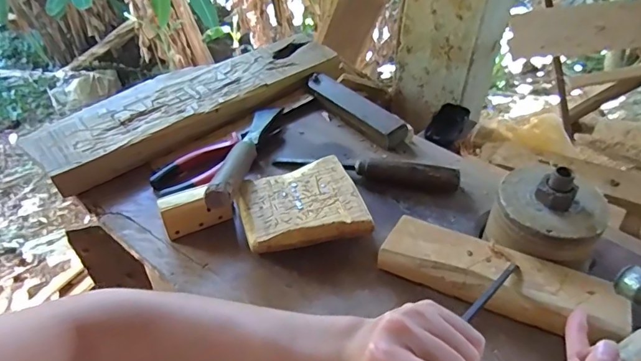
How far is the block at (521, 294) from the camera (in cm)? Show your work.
Endpoints: (382, 243), (631, 324)
Physical span ≈ 25.0 cm
Span in pixels = sqrt((631 - 382)^2 + (324 - 243)^2) = 262 px
Focal length ≈ 450 px
Distance = focal length * physical span / span in pixels = 450 * 25.0 / 262 = 42.9 cm
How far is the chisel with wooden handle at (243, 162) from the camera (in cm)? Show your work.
Endpoints: (265, 109), (211, 209)
Physical span ≈ 14.3 cm
Span in pixels = sqrt((265 - 211)^2 + (209 - 109)^2) = 114 px
Distance = focal length * physical span / span in pixels = 450 * 14.3 / 114 = 56.4 cm
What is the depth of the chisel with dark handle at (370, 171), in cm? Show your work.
Endpoints: (276, 159), (458, 186)
Physical span ≈ 23.2 cm
Span in pixels = sqrt((458 - 276)^2 + (186 - 159)^2) = 184 px
Distance = focal length * physical span / span in pixels = 450 * 23.2 / 184 = 56.7 cm
